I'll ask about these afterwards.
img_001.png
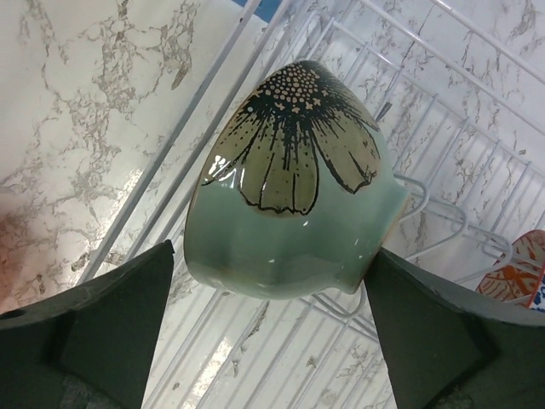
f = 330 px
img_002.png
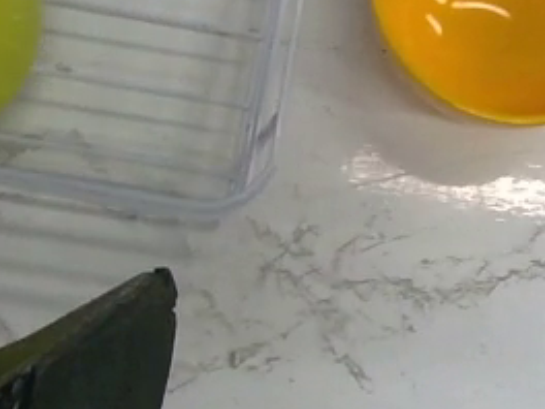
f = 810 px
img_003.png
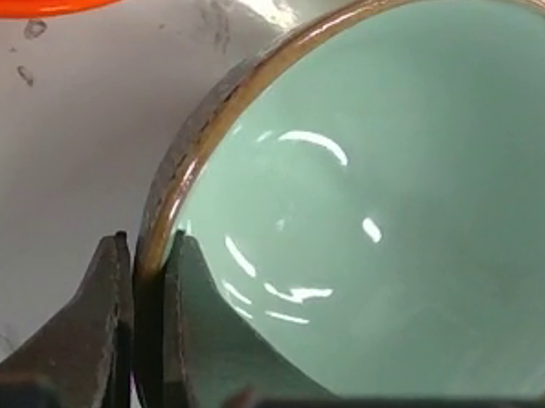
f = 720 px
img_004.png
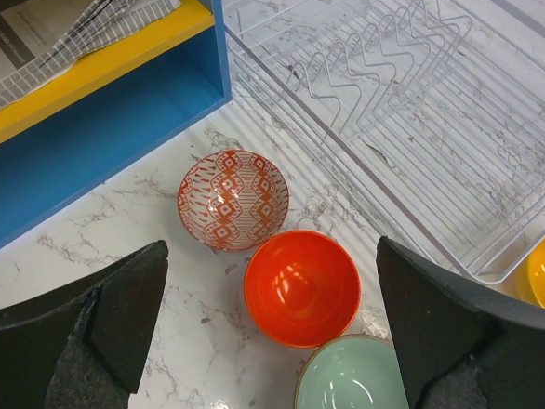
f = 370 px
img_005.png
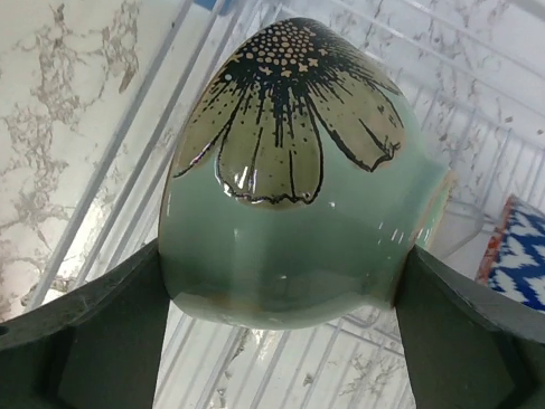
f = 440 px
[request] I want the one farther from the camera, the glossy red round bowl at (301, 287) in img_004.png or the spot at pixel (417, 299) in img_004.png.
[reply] glossy red round bowl at (301, 287) in img_004.png
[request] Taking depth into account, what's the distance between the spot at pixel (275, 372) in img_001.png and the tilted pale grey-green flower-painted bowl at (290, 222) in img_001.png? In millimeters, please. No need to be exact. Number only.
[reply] 180
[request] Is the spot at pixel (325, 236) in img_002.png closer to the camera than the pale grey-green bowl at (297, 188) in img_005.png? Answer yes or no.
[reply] no
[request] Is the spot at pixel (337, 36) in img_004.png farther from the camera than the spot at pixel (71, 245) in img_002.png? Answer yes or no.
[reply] yes
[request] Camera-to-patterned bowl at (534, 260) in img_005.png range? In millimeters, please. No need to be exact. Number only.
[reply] 188
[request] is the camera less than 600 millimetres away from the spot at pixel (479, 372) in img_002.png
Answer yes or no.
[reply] yes
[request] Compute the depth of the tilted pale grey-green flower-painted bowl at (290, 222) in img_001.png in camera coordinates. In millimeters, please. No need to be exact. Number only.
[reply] 116
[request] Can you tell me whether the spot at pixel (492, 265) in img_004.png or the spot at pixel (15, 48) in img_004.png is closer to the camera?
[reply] spot at pixel (15, 48) in img_004.png
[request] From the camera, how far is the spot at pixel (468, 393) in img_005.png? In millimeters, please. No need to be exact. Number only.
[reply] 85
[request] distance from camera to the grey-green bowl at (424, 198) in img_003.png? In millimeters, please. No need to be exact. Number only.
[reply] 183
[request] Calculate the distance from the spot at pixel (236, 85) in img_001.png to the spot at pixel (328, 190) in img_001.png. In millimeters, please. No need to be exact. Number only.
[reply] 151
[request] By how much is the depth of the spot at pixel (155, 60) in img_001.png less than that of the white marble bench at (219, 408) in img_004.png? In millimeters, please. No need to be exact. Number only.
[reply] 125
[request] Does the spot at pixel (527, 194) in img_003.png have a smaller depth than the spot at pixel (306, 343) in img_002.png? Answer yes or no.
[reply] yes
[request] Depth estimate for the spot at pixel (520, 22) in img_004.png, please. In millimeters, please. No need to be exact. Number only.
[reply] 591
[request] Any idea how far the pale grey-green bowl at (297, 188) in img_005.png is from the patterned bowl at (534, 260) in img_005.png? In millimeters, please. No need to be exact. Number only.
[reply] 133
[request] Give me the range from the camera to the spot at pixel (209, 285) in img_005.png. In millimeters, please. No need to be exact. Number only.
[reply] 126
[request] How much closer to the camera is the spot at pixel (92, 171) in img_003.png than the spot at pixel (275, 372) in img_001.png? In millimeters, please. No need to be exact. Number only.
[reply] 71
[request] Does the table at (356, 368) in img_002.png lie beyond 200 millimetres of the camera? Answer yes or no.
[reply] yes
